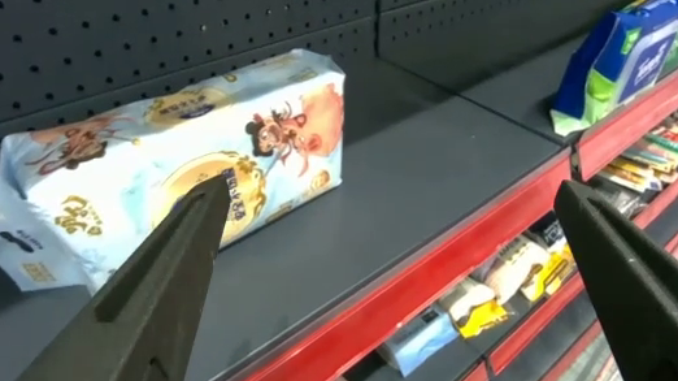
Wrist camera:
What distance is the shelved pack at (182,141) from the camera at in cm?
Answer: 26.7
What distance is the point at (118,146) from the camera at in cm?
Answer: 25.5
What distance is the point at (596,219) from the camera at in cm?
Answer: 10.6
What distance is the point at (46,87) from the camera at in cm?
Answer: 40.9
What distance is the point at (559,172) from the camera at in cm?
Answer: 40.9
